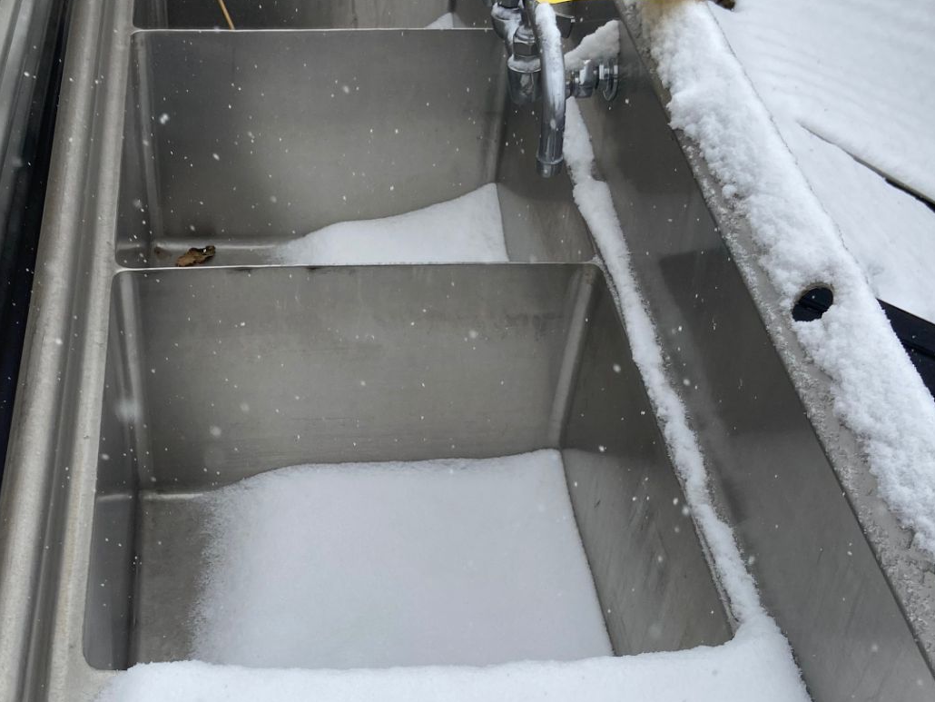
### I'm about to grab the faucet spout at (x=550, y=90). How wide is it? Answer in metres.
About 0.020m, judging by the image.

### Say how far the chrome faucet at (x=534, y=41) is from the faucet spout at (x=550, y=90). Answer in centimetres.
Looks like 11.3cm.

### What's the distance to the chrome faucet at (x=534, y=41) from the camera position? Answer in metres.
Its depth is about 1.285m.

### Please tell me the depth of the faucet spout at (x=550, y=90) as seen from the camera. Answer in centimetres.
Its depth is about 119.5cm.

